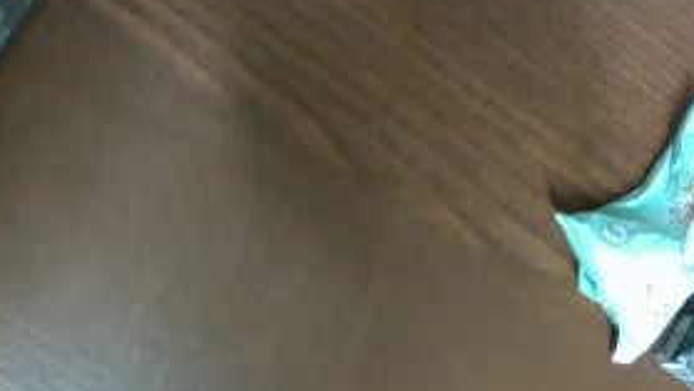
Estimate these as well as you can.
I need to know: is the spot at pixel [11, 339] over 19 centimeters from the camera?
A. Yes
B. No
-> A
From the camera, how far is the spot at pixel [347, 245]?
A. 36.2 centimeters
B. 55.6 centimeters
-> A
How much distance separates the camera from the spot at pixel [103, 36]?
A. 58.4 centimeters
B. 96.8 centimeters
C. 160.4 centimeters
D. 35.2 centimeters
-> D
Give me the direct distance from the spot at pixel [227, 317] to the spot at pixel [190, 48].
A. 11.6 centimeters
B. 6.2 centimeters
C. 3.3 centimeters
D. 1.7 centimeters
-> A
Give me the range from the camera to the spot at pixel [364, 212].
A. 137.8 centimeters
B. 71.0 centimeters
C. 36.6 centimeters
-> C
76 centimeters: is the spot at pixel [190, 48] farther than that from the camera?
A. Yes
B. No
-> B
what depth is the spot at pixel [227, 317] at
A. 17.2 centimeters
B. 34.8 centimeters
-> B
